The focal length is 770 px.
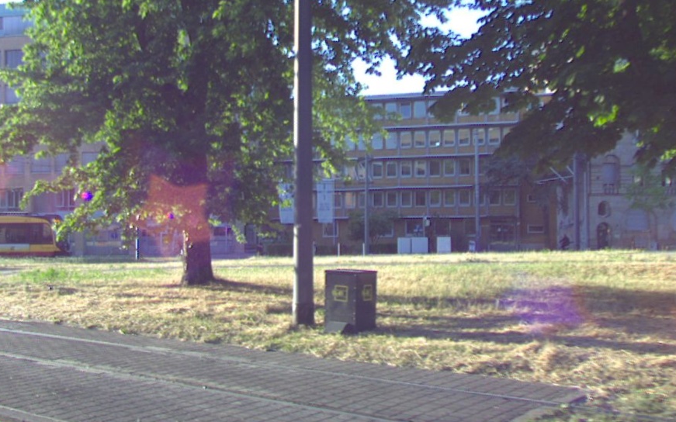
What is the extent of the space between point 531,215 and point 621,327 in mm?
73242

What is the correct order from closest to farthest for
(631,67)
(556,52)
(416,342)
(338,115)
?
(416,342)
(631,67)
(556,52)
(338,115)

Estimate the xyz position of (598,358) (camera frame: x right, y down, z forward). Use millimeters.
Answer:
(2743, 1542, 8598)

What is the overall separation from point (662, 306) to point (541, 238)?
7122 cm

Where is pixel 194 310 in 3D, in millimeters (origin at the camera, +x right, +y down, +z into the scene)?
(-2475, 1671, 13088)

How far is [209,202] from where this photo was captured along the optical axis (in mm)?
14222

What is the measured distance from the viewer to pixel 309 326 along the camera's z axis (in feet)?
36.7

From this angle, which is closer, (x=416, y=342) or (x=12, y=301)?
(x=416, y=342)

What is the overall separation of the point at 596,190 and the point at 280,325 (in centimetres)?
6949

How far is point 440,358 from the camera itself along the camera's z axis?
9070 millimetres

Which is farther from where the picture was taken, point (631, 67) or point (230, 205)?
point (230, 205)

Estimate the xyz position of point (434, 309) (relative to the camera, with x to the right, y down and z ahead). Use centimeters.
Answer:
(156, 158, 1302)

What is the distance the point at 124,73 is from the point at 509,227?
69.9m

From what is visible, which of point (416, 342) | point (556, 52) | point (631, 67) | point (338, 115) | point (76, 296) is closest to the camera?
point (416, 342)

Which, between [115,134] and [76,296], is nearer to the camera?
[76,296]

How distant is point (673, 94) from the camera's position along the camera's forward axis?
11.0 meters

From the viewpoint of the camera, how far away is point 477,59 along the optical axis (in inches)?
515

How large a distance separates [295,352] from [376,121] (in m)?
11.3

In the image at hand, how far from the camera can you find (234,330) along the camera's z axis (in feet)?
37.2

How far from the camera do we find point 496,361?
869 centimetres

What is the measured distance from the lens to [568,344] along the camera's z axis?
366 inches

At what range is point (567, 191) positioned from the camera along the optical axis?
7508 cm

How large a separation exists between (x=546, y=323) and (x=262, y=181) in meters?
7.24
